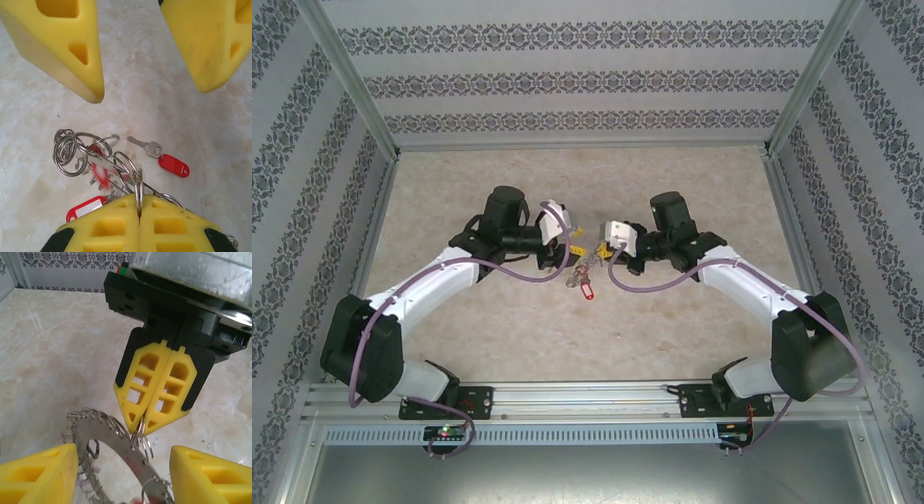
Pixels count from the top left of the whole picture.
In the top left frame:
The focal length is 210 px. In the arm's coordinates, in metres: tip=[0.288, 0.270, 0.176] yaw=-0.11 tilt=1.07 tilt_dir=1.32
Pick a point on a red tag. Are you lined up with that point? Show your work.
Red tag: at (173, 166)
Spot straight below the gripper: (101, 242)
Offset right in the picture ≈ 0.090 m
Offset up in the picture ≈ 0.094 m
Picture right, in the arm's axes = (cos(yaw), sin(yaw)) = (cos(-0.11), sin(-0.11)) = (0.994, -0.110)
Picture up, in the arm's axes = (-sin(yaw), cos(yaw)) = (0.110, 0.994)
Move = offset right × picture right + offset up × picture up = 0.090 × (0.994, -0.110) + 0.094 × (0.110, 0.994) = (0.100, 0.084) m
Target = tip + move = (0.288, 0.270) + (0.100, 0.084) = (0.388, 0.354) m
Distance to move = √(0.100² + 0.084²) = 0.131 m
Lined up (within 0.02 m)? 0.131 ≥ 0.02, so no
